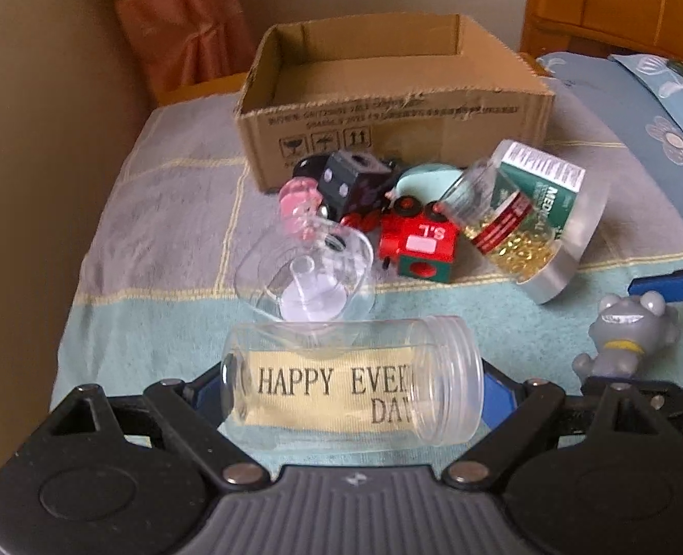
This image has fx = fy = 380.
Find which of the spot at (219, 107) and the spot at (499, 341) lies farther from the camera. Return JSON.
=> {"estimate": "spot at (219, 107)"}
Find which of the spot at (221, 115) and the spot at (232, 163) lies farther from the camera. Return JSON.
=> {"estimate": "spot at (221, 115)"}
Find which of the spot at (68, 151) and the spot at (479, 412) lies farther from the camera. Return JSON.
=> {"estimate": "spot at (68, 151)"}
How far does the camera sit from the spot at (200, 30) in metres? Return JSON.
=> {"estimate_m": 0.587}
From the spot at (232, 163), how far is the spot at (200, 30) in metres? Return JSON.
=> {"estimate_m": 0.468}
